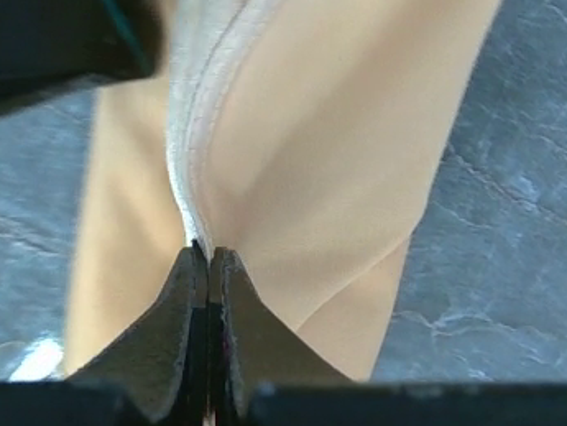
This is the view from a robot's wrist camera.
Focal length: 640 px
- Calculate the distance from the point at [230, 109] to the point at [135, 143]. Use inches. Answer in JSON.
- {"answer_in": 1.2}
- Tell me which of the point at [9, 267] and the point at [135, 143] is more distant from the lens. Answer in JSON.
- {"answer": "point at [9, 267]"}
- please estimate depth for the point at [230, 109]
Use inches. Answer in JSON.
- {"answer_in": 5.5}
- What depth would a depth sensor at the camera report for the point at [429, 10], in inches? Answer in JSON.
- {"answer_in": 5.7}
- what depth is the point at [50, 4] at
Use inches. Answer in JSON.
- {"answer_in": 4.6}
